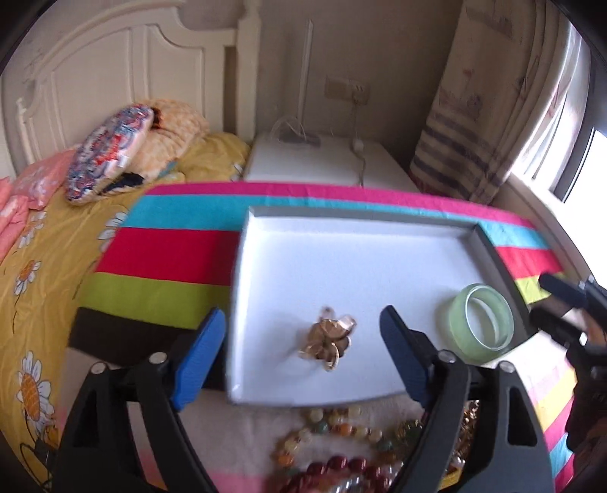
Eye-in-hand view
<question>From where the camera is, is the point at <210, 188> the more distant one compared to the gold flower brooch at <330, 341>? True or false?</question>
<answer>true</answer>
<question>From where the camera is, is the point at <464, 261> the more distant one compared to the point at <103, 291>? True or false?</question>
<answer>true</answer>
<question>From where the camera is, is the point at <190, 317> the more distant one compared to the point at <200, 94>? True or false?</question>
<answer>false</answer>
<question>From where the camera is, is the point at <122, 330> the more distant one compared to the point at <394, 82>? True or false?</question>
<answer>false</answer>
<question>If you measured straight from the point at <464, 261> to the gold flower brooch at <330, 341> with a ruler, what would you get in cm? Round it.</question>
<answer>The point at <464, 261> and the gold flower brooch at <330, 341> are 20 centimetres apart.</answer>
<question>Quick check: how far is the point at <210, 188> from the point at <103, 291> in cm? Round it.</question>
<answer>Straight-line distance, the point at <210, 188> to the point at <103, 291>: 19 centimetres.</answer>
